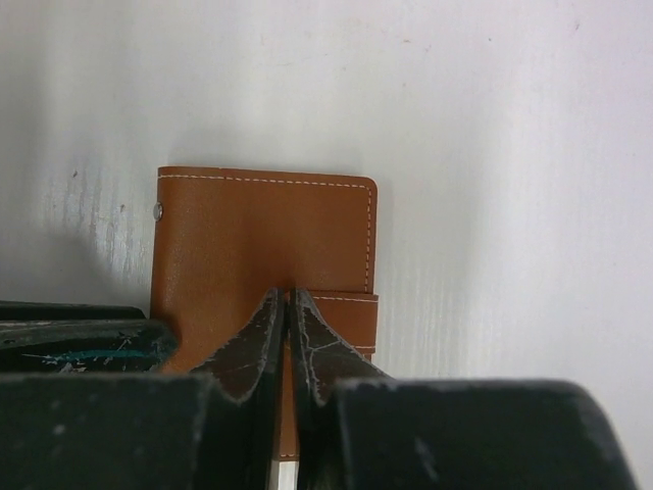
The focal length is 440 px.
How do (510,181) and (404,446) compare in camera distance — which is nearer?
(404,446)

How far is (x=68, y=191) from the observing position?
0.497ft

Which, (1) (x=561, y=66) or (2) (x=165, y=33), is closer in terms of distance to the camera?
(2) (x=165, y=33)

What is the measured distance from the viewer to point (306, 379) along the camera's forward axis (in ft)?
0.244

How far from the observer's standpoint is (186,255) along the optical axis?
5.91 inches

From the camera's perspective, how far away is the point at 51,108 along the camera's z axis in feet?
0.491

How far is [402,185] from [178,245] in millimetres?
89

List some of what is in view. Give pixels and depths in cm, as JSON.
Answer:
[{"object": "brown card holder", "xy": [263, 235], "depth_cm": 15.4}]

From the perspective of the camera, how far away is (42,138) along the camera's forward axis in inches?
5.87

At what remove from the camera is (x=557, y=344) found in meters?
0.194

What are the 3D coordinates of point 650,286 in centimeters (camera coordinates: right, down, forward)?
(14.0, 1.8, 20.2)

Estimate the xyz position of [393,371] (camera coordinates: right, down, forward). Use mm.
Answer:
(26, 50, 178)

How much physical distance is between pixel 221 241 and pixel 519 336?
5.07 inches

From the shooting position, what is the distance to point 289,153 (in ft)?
0.552

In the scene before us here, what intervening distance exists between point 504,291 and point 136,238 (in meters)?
0.148

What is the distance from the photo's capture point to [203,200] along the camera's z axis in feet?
0.492

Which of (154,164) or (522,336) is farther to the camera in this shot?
(522,336)

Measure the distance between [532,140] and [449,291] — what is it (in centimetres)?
7.2
